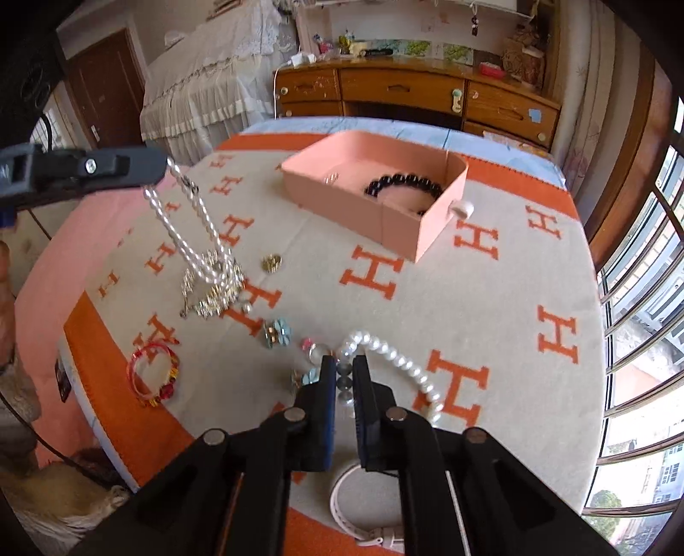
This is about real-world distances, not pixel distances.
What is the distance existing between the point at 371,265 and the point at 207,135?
5.210ft

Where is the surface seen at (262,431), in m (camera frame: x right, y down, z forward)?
(-0.024, 0.041, 0.069)

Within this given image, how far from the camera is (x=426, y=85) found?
0.667 meters

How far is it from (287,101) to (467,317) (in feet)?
4.097

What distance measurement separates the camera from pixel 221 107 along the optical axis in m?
1.002

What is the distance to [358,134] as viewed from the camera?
0.296 m

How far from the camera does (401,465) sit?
6.2 centimetres

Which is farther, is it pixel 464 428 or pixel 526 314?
pixel 526 314

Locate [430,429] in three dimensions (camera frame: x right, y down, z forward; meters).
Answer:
(0.027, 0.041, 0.069)

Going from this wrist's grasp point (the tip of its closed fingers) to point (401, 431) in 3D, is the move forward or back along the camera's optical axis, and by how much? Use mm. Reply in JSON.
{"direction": "back", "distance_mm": 59}

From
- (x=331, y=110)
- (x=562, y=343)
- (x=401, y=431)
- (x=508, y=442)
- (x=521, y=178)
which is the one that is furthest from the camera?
(x=331, y=110)

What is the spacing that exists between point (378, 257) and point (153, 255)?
0.291 meters

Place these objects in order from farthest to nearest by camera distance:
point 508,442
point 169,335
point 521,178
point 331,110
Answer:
point 331,110 > point 521,178 > point 169,335 > point 508,442

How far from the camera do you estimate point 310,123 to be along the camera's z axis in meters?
0.457

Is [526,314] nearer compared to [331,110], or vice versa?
[526,314]

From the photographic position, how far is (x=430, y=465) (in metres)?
0.054

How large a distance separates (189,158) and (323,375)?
1920 mm

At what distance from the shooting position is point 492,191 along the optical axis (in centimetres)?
27.0

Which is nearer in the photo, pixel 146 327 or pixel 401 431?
pixel 401 431

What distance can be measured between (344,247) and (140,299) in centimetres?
24.4

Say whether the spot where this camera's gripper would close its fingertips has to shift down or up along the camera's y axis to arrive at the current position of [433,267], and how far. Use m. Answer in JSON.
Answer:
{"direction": "up", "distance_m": 0.060}

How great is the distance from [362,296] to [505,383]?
0.130m

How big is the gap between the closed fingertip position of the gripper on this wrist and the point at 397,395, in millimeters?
56

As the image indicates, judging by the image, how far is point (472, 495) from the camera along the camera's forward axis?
0.149ft

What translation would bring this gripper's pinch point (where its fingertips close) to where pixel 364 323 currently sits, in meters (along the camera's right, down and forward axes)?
(0.015, -0.015, 0.065)

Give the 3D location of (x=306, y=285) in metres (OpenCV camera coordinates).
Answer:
(-0.031, -0.008, 0.220)

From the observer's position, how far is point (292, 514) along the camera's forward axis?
122mm
